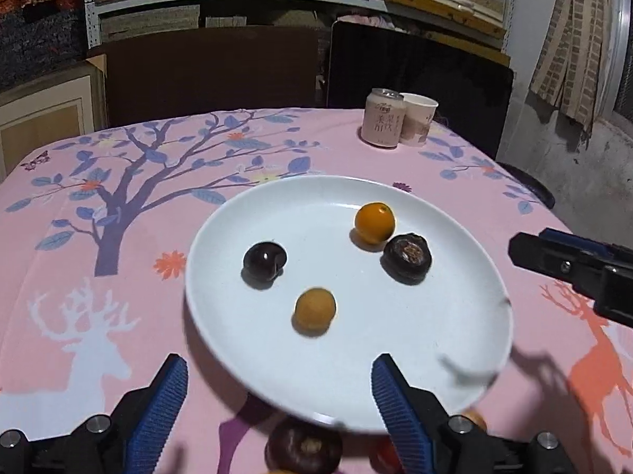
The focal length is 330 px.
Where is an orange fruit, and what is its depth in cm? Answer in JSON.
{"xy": [375, 224], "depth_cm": 27.2}
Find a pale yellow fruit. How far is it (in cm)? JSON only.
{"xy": [314, 311], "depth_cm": 21.3}
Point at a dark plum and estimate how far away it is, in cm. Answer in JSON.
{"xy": [264, 265], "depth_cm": 23.8}
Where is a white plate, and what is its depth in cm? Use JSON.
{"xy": [416, 353], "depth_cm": 21.5}
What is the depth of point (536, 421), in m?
0.177
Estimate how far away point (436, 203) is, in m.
0.374
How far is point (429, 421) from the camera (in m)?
0.074
